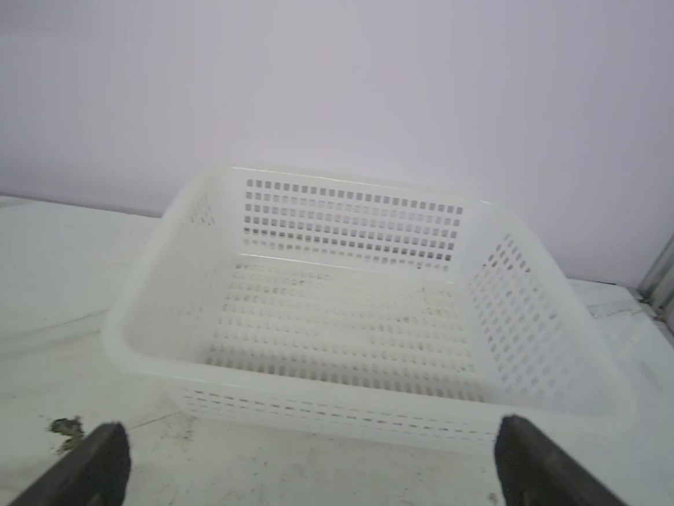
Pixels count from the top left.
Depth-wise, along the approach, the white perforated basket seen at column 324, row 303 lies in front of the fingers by 11 in.
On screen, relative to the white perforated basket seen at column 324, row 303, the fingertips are lower.
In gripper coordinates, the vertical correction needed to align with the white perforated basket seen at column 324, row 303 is 7 in down.
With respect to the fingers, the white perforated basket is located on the right.
